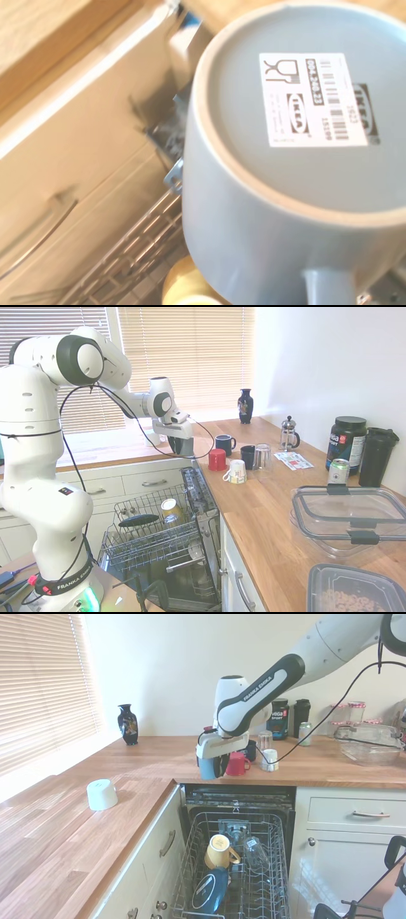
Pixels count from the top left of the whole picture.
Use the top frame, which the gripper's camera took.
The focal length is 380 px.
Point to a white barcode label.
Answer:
(315,98)

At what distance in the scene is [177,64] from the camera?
355 mm

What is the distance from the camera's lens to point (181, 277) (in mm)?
445

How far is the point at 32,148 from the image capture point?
12.32 inches

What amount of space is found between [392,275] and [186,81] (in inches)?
9.72

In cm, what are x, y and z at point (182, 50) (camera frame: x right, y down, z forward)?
(-2.2, -8.9, 32.3)

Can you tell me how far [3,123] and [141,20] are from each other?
0.134 meters

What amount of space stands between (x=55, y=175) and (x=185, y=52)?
0.569 ft

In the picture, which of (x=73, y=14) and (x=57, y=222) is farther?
(x=57, y=222)

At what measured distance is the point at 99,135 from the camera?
0.375 metres

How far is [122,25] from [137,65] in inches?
1.35

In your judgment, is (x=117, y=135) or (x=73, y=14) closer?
(x=73, y=14)

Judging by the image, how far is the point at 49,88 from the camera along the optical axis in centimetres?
29.9

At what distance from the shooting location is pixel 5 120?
29.1cm

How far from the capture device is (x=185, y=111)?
0.340 metres

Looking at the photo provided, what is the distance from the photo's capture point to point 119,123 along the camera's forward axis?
1.262ft

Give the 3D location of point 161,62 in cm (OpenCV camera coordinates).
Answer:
(-4.3, -8.5, 35.3)
